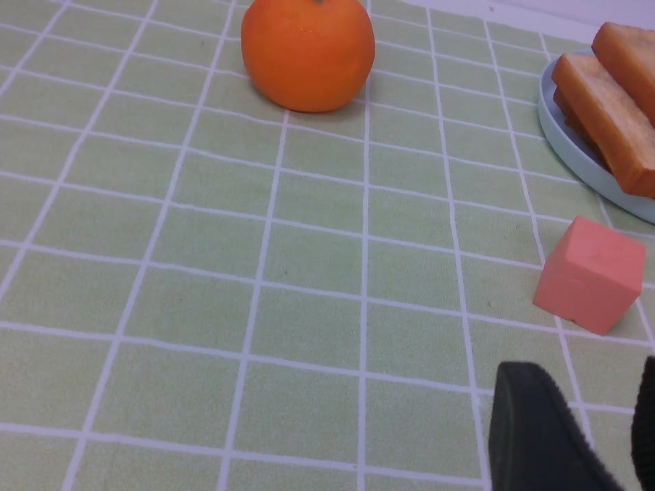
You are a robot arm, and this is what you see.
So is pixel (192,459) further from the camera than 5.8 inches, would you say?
Yep.
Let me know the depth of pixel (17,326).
Approx. 9.1 inches.
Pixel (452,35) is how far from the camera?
Approx. 19.2 inches.
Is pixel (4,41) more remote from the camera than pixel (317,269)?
Yep.
